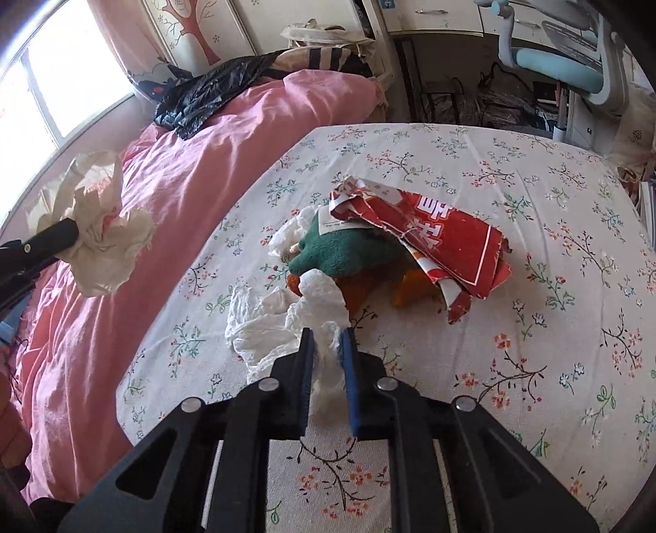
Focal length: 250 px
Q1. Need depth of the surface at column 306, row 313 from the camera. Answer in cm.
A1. 13.1 cm.

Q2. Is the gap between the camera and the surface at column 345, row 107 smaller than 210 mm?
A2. No.

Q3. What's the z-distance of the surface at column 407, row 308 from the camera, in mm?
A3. 154 mm.

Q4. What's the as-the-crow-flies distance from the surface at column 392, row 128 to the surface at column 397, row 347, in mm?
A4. 306 mm.

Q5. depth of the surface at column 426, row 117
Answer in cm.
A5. 108.2 cm.

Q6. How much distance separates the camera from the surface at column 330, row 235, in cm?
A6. 15.0 cm.

